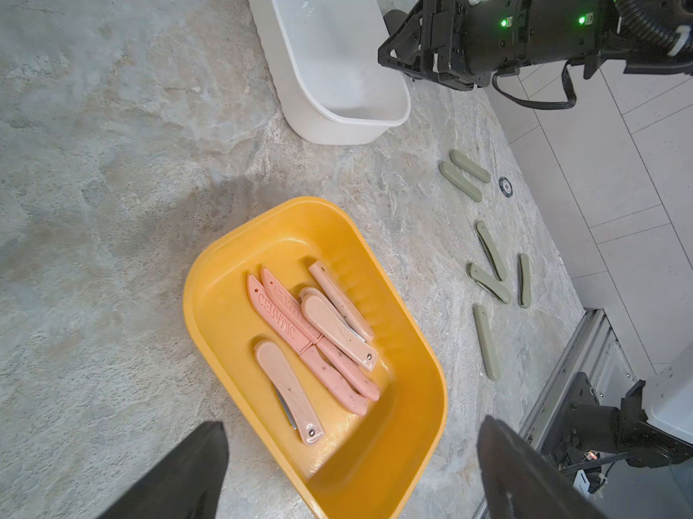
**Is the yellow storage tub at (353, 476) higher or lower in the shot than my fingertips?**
Lower.

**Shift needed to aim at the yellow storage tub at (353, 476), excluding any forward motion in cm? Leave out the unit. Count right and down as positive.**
-0.4, 21.1

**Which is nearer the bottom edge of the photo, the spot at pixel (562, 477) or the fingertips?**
The spot at pixel (562, 477).

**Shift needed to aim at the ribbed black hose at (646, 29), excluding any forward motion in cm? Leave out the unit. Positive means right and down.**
19.0, -11.5

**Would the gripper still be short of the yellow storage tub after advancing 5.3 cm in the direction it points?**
Yep.

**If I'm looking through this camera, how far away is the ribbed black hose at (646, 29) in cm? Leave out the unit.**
20.6

